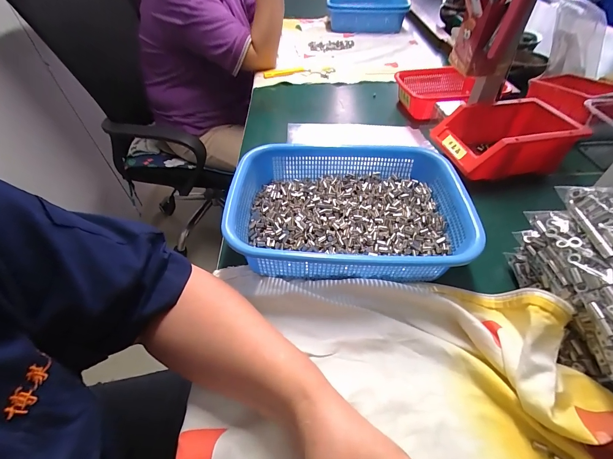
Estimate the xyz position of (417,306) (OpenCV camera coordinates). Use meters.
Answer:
(0.119, 0.082, 0.320)

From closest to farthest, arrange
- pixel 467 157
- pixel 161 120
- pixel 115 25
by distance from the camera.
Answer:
pixel 467 157, pixel 115 25, pixel 161 120

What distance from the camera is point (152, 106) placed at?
3.073 ft

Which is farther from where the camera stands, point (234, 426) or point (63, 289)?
point (234, 426)

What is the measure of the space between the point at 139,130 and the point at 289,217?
0.703 m

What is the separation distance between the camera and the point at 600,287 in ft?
0.817

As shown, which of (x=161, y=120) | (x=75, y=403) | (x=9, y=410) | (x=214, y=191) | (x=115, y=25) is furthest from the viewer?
(x=214, y=191)

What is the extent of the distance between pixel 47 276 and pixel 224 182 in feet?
2.771

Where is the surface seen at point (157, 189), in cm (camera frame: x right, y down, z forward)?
(-57.0, -15.4, 113.7)

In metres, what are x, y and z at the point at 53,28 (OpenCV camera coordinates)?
(-0.676, -0.537, 0.796)

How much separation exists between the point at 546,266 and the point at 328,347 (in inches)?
9.52

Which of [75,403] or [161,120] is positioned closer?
[75,403]

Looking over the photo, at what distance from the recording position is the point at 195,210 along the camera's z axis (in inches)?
55.87

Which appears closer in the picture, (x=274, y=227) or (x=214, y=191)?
(x=274, y=227)

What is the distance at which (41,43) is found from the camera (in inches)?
36.28

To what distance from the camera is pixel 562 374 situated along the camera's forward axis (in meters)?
0.271

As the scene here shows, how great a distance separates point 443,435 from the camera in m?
0.262

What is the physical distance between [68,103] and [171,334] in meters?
1.158

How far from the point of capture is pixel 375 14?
43.75 inches

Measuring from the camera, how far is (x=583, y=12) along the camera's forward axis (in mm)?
601

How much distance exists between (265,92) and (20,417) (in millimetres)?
750

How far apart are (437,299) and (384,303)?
55mm

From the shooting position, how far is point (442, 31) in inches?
48.06
